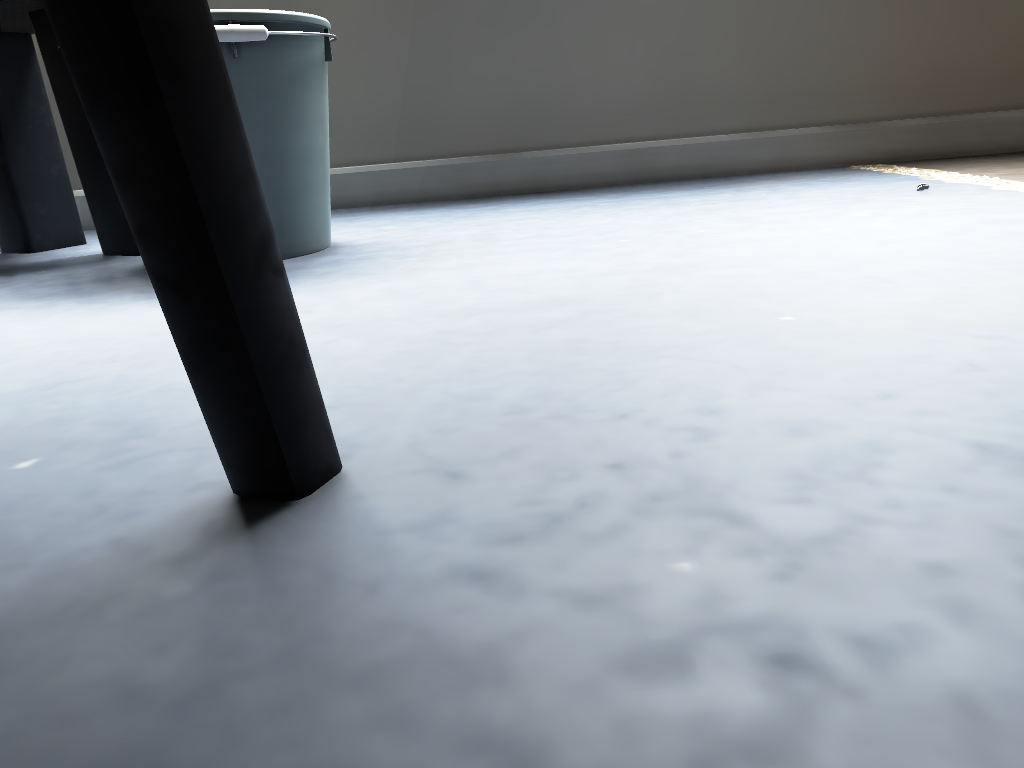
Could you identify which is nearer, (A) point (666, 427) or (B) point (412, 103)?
(A) point (666, 427)

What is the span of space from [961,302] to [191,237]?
58.8cm

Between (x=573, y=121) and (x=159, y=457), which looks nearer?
(x=159, y=457)

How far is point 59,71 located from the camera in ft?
4.37

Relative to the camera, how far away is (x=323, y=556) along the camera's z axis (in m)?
0.33

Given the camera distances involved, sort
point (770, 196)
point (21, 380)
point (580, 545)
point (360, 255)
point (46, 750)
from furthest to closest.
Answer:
point (770, 196) > point (360, 255) > point (21, 380) > point (580, 545) > point (46, 750)

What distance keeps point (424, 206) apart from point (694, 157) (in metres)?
0.68

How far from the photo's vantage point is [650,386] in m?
0.51

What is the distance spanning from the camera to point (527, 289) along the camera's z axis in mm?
834

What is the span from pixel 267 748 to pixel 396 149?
6.173ft

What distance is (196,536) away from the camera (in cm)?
36.0

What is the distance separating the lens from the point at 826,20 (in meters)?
1.88

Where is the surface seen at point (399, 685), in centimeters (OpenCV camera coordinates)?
(-3.6, 9.6, 25.1)

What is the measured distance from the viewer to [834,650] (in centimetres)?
25.0

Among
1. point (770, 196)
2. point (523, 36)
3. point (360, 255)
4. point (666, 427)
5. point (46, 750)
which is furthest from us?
point (523, 36)

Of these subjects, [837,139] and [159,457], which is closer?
[159,457]

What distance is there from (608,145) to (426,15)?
53.0 cm

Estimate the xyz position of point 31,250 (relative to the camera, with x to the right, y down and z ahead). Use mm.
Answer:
(-964, -268, 1589)

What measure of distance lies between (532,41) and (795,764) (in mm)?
1918

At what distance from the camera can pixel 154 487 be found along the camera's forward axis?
16.43 inches

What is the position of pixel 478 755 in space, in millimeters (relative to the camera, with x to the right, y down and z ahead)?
(-9, 103, 221)

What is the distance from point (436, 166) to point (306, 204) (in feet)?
2.68

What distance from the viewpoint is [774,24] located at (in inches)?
74.16
